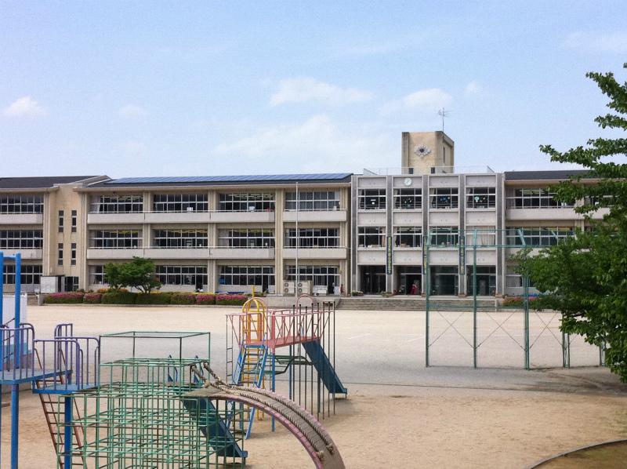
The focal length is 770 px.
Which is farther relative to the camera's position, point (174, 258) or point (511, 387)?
point (174, 258)

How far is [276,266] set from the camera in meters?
67.0

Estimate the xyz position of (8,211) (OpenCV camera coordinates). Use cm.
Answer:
(-2871, -217, 7250)

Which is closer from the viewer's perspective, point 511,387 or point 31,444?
point 31,444

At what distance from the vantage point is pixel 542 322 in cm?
4141

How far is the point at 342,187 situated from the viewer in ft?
216

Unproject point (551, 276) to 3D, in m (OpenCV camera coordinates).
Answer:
(5.03, 0.89, 16.31)

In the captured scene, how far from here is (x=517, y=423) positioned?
14875mm

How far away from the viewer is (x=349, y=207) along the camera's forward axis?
217 feet

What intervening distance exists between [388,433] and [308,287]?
50.6 metres

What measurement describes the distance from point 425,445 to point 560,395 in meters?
6.39

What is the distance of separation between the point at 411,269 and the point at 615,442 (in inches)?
2067

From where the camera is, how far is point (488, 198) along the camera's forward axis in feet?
205

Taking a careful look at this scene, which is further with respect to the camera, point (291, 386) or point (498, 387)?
point (498, 387)

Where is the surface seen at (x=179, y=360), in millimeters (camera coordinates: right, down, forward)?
(-1970, 1855, 11367)

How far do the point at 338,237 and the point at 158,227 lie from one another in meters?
16.6

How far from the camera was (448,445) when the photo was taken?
1319 cm

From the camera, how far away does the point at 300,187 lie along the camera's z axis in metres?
66.5

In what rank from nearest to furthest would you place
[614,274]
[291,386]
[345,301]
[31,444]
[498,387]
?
[614,274]
[31,444]
[291,386]
[498,387]
[345,301]

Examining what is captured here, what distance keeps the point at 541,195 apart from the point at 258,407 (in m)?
57.6

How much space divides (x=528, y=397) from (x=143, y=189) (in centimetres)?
5602

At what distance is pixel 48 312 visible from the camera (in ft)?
170

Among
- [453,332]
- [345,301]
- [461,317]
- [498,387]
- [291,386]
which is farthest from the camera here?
[345,301]
